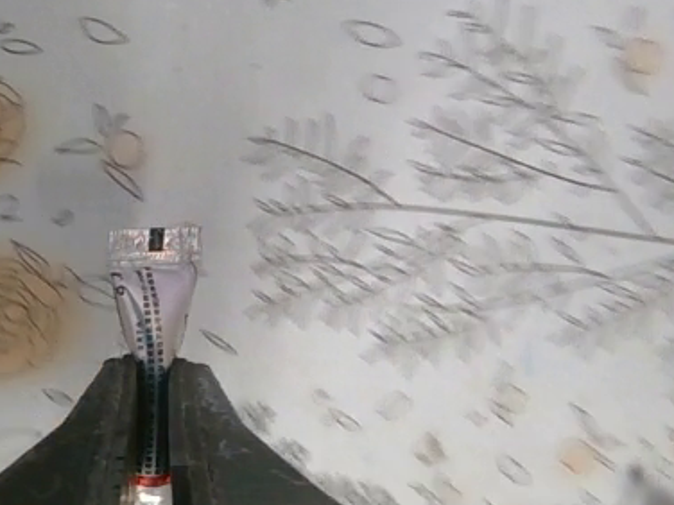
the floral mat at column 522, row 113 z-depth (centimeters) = 18.3
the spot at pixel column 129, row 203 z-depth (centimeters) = 15.5
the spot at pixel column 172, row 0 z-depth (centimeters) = 15.1
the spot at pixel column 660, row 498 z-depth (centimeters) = 22.0
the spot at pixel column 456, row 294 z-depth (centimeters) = 18.6
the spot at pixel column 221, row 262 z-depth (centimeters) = 16.5
